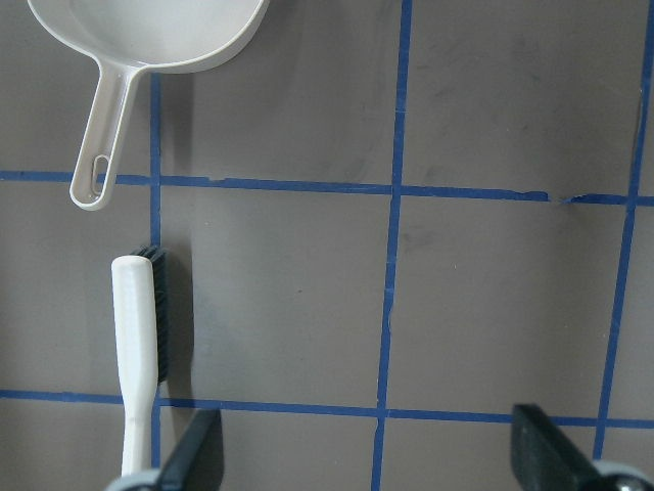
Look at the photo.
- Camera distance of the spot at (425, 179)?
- 47.4 centimetres
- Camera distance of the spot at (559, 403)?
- 50.2 centimetres
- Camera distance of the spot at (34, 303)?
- 49.8 centimetres
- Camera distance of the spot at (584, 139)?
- 46.6 centimetres
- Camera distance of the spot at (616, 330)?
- 49.1 centimetres
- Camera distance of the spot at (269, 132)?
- 47.0 centimetres
